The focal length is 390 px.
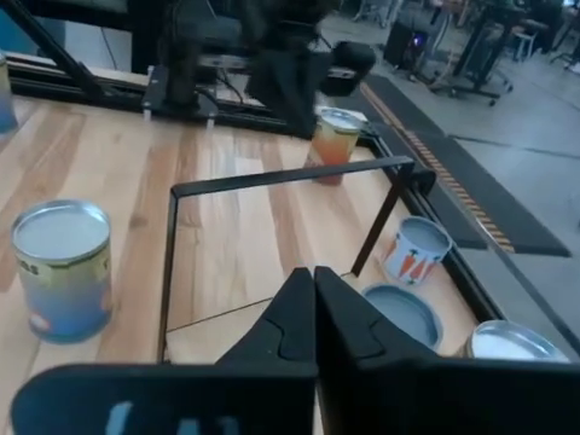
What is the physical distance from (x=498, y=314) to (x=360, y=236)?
0.188 metres

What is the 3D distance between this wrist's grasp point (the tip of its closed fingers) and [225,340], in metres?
0.217

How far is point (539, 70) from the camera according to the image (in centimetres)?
544.4

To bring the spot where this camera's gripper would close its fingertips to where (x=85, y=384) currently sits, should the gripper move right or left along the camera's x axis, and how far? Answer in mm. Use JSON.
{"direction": "left", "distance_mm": 22}

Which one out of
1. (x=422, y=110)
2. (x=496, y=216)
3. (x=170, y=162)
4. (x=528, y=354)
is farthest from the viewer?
(x=422, y=110)

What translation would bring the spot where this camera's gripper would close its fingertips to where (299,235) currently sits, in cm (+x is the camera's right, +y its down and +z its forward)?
(0.7, 0.4, 41.1)

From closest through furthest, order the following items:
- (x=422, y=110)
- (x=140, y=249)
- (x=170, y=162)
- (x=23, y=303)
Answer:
(x=23, y=303) < (x=140, y=249) < (x=170, y=162) < (x=422, y=110)

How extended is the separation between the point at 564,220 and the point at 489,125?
185.8 centimetres

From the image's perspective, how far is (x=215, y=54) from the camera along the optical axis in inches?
13.70

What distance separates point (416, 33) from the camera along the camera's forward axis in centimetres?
509.3

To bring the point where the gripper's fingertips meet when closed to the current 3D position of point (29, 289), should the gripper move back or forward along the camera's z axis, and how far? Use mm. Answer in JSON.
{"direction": "forward", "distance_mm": 169}

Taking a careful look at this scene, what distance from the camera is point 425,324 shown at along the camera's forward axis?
11.87 inches

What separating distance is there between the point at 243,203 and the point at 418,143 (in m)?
3.582

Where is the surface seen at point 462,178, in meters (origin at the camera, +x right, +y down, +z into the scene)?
(1.454, -0.333, 3.418)

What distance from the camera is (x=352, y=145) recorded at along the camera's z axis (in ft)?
2.017

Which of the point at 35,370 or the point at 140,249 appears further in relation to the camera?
the point at 140,249

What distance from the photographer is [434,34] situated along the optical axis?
5025 mm

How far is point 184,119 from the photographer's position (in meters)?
0.700

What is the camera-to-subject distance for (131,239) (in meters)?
0.432

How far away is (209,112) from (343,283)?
2.173 ft

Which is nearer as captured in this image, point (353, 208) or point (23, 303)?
point (23, 303)

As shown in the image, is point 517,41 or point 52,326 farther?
point 517,41

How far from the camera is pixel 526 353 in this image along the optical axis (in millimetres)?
248

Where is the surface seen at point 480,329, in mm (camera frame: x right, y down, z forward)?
(121, 71, 256)

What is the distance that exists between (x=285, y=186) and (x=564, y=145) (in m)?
5.192

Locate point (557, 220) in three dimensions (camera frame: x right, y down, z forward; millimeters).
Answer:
(2091, 24, 3185)

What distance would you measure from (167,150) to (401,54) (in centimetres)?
535.2
